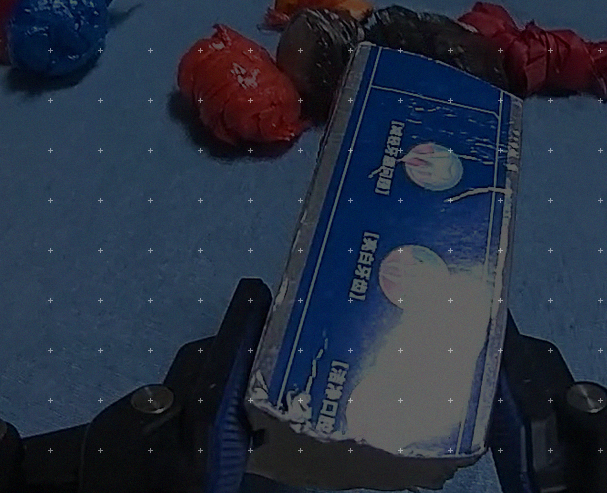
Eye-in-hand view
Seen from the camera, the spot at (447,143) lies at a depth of 10.8 cm.
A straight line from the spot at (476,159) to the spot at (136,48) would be 32.7 cm long.
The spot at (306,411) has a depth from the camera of 8.5 cm.
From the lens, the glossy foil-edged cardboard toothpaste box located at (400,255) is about 9.8 cm away.
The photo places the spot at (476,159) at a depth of 10.7 cm.
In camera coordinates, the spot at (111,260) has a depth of 27.0 cm.
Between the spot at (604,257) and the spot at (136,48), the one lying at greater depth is the spot at (136,48).
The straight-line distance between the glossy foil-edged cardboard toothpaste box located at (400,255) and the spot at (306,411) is 3.2 cm.
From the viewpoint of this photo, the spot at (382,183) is 10.4 cm away.
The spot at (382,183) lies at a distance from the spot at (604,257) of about 20.8 cm.
